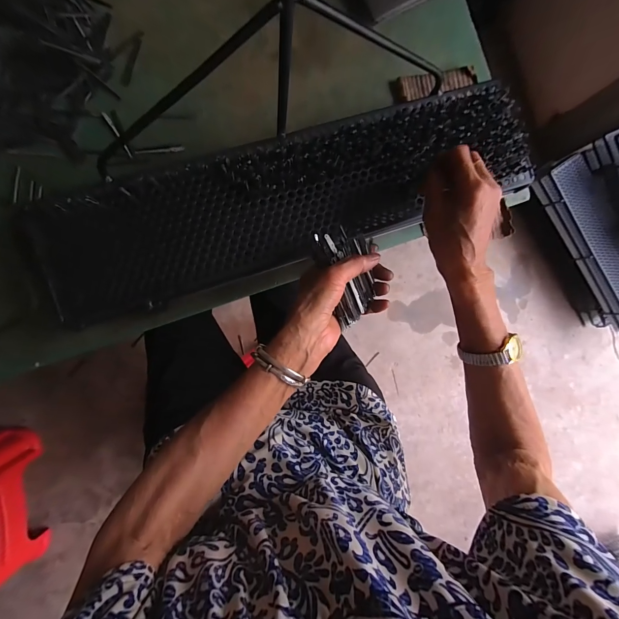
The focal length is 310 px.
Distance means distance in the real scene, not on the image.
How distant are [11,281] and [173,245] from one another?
8.96 inches

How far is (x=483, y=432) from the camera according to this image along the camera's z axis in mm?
359

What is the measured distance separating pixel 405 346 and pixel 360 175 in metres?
0.82

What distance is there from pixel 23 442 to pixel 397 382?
1159 millimetres

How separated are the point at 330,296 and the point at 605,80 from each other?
4.333 feet

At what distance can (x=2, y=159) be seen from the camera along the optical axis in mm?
373

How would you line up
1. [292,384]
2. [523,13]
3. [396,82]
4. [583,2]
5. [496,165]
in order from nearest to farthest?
[292,384], [496,165], [396,82], [583,2], [523,13]

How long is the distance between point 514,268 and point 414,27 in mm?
963

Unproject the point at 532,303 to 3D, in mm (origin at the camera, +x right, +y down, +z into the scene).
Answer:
(840, -24, 1166)

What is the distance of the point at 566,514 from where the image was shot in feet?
0.81

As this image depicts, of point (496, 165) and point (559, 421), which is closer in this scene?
point (496, 165)

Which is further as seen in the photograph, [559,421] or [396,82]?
[559,421]

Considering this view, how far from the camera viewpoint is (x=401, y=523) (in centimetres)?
25.8

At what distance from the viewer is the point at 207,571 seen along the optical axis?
0.23 m

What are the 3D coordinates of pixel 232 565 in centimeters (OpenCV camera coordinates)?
(-5.9, 19.6, 23.7)

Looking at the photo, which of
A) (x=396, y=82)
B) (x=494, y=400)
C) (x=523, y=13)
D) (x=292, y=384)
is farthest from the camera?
(x=523, y=13)

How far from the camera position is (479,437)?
36.5 cm

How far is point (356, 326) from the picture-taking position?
1095mm

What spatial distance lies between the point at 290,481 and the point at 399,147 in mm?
399

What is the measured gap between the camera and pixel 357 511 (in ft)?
0.90

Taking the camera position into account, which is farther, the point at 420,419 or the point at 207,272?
the point at 420,419

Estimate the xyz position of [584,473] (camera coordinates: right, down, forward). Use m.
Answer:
(1.073, 0.638, 1.208)

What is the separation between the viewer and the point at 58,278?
0.34 m
